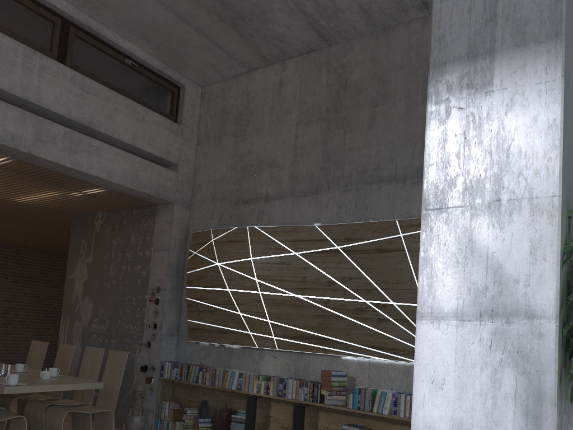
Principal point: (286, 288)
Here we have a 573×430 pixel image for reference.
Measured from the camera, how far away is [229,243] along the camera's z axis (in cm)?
630

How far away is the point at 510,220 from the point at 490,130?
0.30 metres

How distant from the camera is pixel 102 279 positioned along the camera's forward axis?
773 centimetres

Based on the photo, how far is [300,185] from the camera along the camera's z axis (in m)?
6.14

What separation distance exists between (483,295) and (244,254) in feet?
15.8

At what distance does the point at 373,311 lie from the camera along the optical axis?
534 cm

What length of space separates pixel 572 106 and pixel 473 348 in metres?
0.89

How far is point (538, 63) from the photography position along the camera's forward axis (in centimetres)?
147

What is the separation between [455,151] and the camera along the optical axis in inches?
62.2

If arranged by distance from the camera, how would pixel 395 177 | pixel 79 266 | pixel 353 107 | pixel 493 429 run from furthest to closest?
1. pixel 79 266
2. pixel 353 107
3. pixel 395 177
4. pixel 493 429

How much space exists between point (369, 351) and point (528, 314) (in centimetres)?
394

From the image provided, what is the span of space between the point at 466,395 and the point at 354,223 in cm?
426

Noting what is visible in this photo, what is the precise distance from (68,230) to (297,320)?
6.28 meters

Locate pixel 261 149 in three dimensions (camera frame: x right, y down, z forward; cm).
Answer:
(-34, -187, 658)

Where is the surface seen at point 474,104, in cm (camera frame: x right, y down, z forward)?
(60, -59, 156)

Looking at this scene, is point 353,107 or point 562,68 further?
point 353,107

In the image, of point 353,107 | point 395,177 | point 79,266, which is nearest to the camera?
point 395,177

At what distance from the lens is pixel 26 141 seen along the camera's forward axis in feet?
17.3

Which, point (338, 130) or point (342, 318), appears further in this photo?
point (338, 130)

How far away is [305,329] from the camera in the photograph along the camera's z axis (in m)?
5.73

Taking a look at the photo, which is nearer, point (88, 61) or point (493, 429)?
point (493, 429)

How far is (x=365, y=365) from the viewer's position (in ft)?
17.6

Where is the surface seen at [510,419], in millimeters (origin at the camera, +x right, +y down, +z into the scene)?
(637, 371, 1399)
